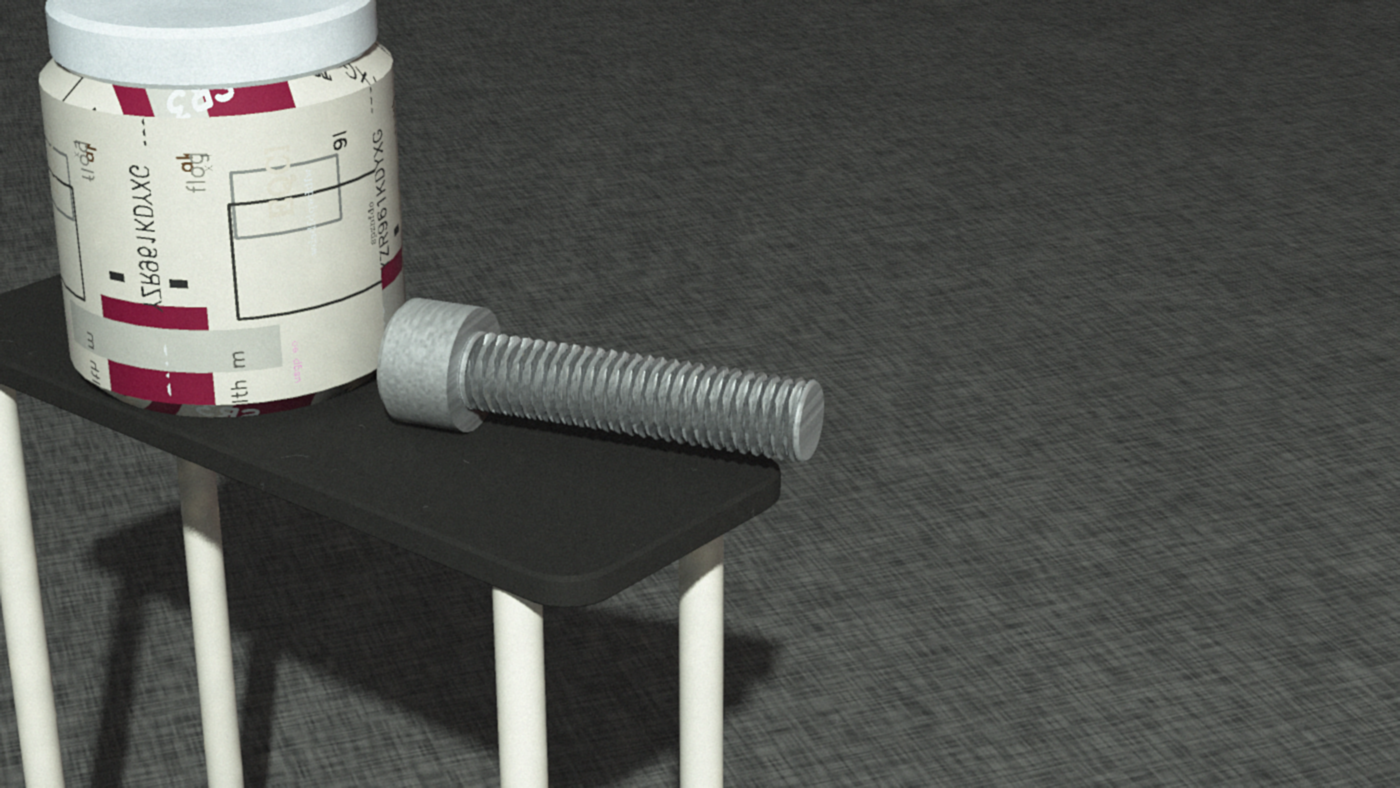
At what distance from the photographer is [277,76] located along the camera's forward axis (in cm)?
57.4

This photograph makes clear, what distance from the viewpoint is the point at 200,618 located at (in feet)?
2.437

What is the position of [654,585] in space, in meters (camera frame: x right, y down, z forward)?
(-0.019, 0.080, 1.007)

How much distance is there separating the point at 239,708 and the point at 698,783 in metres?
0.345

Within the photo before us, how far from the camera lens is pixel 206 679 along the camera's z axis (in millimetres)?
751

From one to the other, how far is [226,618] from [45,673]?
0.067 meters

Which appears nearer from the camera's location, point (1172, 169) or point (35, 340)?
point (35, 340)

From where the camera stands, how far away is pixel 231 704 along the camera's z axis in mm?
758

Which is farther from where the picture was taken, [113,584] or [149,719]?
[113,584]

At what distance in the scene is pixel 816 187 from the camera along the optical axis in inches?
58.30

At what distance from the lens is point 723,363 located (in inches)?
48.25

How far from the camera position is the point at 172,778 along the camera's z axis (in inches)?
34.33

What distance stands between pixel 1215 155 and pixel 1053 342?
0.345 metres

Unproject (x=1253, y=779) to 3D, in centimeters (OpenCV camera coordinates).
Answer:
(19.9, 13.9, 87.0)

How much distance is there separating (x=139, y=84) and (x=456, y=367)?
10.0 cm

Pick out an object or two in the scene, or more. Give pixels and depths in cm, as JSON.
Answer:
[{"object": "bolt", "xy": [583, 387], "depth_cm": 57.4}]

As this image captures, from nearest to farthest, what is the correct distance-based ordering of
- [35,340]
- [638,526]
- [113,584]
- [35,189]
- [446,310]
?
[638,526] → [446,310] → [35,340] → [113,584] → [35,189]

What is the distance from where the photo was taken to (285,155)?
57.8 centimetres
